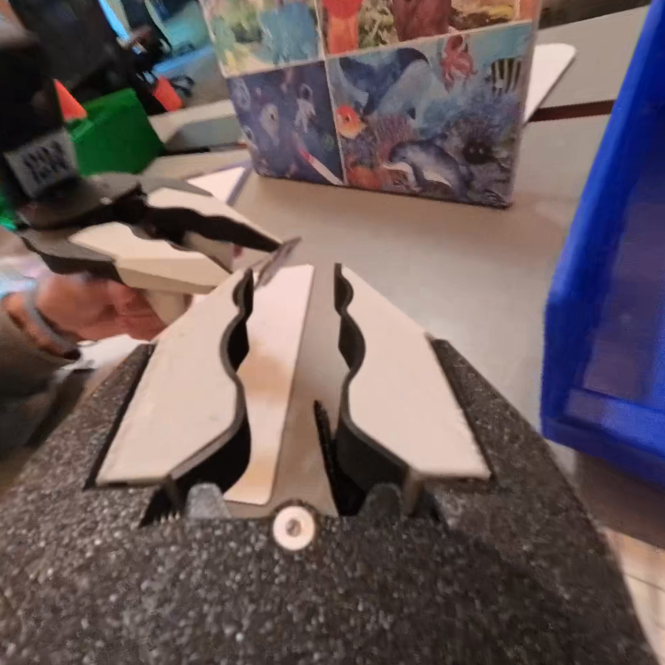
Query: Give the depth of the point at (x=47, y=309) relative to the camera.
Options: 23 centimeters | 41 centimeters
Result: 23 centimeters
Query: How far apart are the point at (x=248, y=288) and the point at (x=47, y=309) in real space, point to point?
Options: 9 centimeters | 94 centimeters | 43 centimeters | 20 centimeters
Result: 20 centimeters
Query: The point at (x=630, y=492) further away than the point at (x=248, y=288)?
Options: No | Yes
Result: Yes
Query: Depth ordering question: the point at (x=502, y=546) in front of the point at (x=53, y=215) relative to the camera?
Options: Yes | No
Result: Yes
Query: The point at (x=514, y=332) is how far from the camera?
Options: 41 centimeters | 21 centimeters | 78 centimeters
Result: 21 centimeters
Query: Please tell me the depth of the point at (x=518, y=90) as seen from the camera.
Options: 11 centimeters | 21 centimeters
Result: 21 centimeters
Query: Estimate the distance that separates the point at (x=514, y=332) and the point at (x=502, y=546).
Options: 28 centimeters | 67 centimeters | 18 centimeters | 43 centimeters
Result: 18 centimeters
